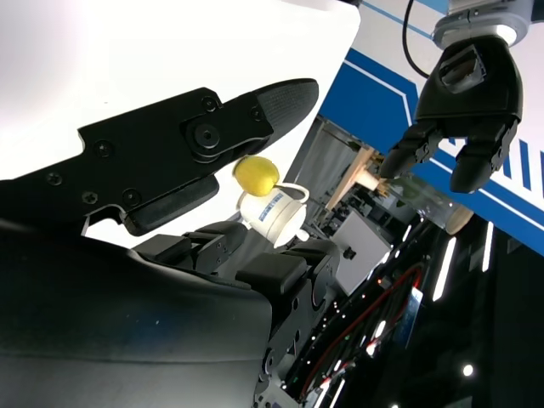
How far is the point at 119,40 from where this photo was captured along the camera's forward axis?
0.220 metres

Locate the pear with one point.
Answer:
(256, 172)

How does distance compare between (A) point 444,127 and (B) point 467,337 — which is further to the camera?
(B) point 467,337

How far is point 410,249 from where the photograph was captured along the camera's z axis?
524.7cm

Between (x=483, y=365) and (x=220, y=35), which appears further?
(x=483, y=365)

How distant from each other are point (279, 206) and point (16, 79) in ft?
1.359

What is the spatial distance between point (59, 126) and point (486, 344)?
3604 millimetres

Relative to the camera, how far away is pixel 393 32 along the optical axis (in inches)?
42.41

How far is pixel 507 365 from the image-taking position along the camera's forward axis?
262.8 centimetres

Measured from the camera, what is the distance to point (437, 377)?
3091mm

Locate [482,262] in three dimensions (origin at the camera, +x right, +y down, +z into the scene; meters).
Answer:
(2.364, 0.635, 3.775)

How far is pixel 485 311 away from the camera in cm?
320.2

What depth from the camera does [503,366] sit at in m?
2.642

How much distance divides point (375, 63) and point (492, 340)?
2.880 meters

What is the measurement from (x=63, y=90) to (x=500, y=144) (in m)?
0.330

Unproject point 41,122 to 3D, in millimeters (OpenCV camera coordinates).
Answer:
(-146, -53, 208)

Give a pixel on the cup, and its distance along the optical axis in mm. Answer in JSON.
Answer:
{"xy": [274, 216], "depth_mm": 561}

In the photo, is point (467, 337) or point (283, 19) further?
point (467, 337)

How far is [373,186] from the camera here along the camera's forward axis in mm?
1580
